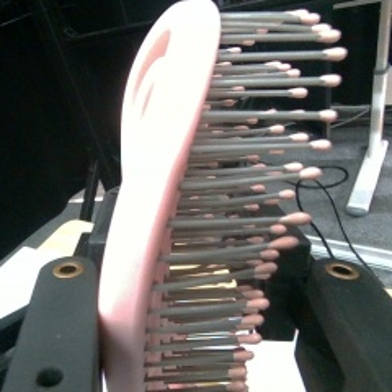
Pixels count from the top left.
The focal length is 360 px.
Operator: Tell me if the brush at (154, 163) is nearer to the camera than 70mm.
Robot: yes
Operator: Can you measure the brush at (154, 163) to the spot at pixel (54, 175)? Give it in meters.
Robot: My estimate is 1.455m.
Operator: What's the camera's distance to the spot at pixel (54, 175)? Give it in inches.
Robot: Looks like 54.9in.
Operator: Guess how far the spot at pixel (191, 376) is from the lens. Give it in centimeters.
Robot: The depth is 7.7cm.
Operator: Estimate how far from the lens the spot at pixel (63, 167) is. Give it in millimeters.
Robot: Close to 1425mm.
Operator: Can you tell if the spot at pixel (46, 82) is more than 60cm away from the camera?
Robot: yes
